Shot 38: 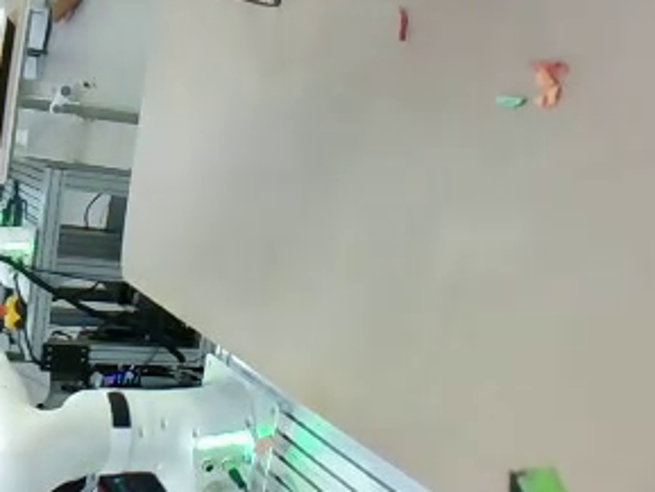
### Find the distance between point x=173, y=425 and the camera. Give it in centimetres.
103.5 centimetres.

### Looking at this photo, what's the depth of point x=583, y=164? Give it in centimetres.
47.8 centimetres.

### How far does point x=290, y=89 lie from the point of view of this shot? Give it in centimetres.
79.9 centimetres.

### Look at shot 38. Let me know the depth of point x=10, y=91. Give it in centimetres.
221.3 centimetres.

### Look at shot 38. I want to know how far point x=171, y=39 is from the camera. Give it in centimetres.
111.1 centimetres.

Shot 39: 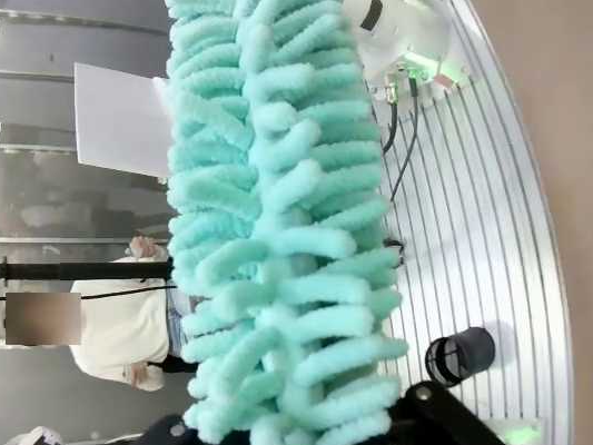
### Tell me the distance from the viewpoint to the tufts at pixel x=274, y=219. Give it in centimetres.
9.9 centimetres.

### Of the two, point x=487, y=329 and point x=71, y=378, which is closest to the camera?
Point x=487, y=329.

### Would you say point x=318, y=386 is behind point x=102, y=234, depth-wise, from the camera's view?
No.

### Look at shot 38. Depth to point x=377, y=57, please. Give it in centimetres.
67.3 centimetres.

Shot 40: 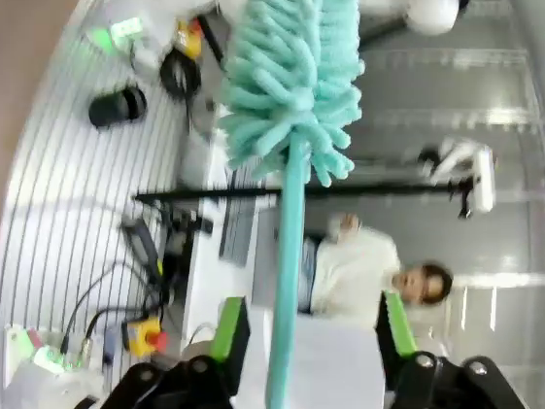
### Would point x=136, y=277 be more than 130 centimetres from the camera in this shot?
No.

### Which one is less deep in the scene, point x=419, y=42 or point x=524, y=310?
Point x=524, y=310.

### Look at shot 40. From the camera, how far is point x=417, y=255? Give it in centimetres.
245.5 centimetres.

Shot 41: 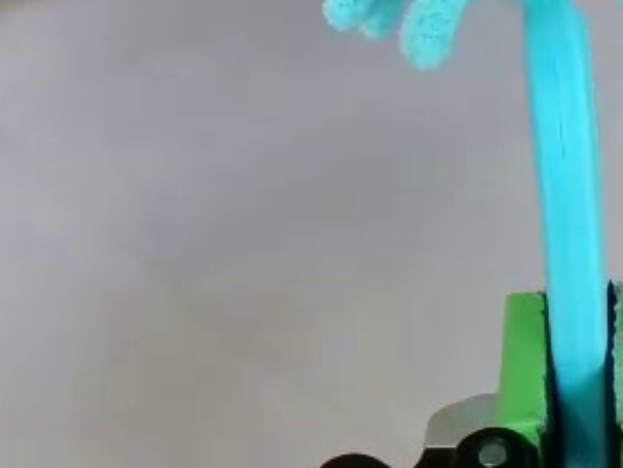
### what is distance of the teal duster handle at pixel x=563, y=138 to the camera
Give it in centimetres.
11.9 centimetres.

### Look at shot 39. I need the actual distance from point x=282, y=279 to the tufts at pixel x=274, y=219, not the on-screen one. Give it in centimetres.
1.5 centimetres.

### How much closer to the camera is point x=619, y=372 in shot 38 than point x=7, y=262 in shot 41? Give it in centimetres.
6.8 centimetres.

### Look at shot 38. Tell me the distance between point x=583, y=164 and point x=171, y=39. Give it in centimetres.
77.5 centimetres.

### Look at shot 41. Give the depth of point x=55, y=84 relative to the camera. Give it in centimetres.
48.9 centimetres.

